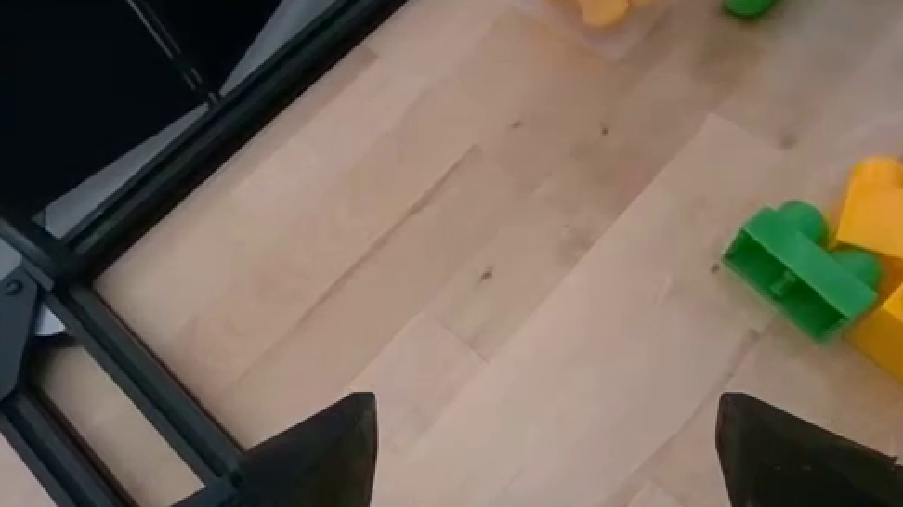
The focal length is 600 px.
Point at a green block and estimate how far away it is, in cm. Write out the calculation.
Pixel: (816, 283)
Edges: (751, 219), (862, 312)
Size in the image = √((862 − 751)² + (312 − 219)²) = 145 px
Real size ≈ 6.3 cm
Depth = focal length × real size / size in the image = 600 × 6.3 / 145 = 26.1 cm
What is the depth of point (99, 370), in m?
0.320
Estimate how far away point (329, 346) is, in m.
0.317
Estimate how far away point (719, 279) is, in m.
0.307
